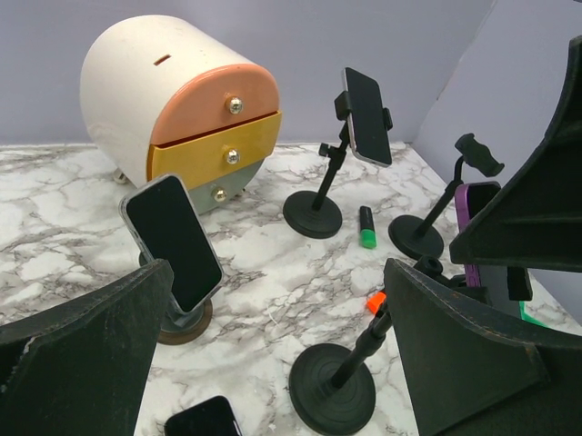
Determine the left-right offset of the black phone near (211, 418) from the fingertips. Left 8.2 cm.
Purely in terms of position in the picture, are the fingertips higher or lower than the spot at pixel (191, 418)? Higher.
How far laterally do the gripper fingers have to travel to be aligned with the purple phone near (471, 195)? Right 12.8 cm.
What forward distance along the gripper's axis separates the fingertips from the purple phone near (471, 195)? 8.8 cm.
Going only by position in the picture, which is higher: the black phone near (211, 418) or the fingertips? The fingertips.
